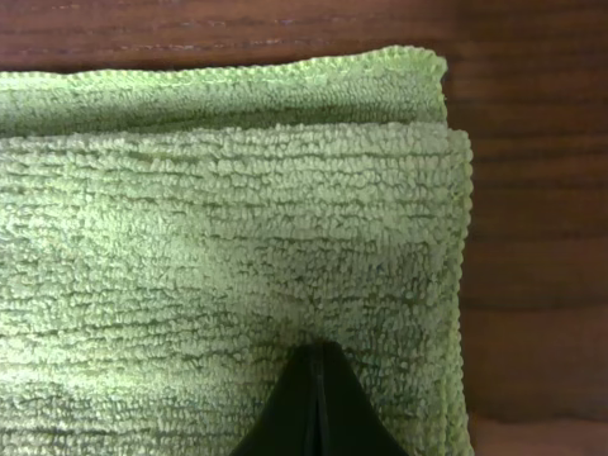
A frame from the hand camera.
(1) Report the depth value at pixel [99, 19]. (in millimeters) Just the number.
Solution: 111
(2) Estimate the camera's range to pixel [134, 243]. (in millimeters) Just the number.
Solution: 99
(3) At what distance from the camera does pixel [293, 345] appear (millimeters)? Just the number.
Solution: 96
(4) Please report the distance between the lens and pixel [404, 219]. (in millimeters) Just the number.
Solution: 92
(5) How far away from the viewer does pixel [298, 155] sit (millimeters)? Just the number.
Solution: 94
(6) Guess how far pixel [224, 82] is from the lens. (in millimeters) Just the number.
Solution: 99
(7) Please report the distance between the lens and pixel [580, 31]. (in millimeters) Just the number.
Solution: 98
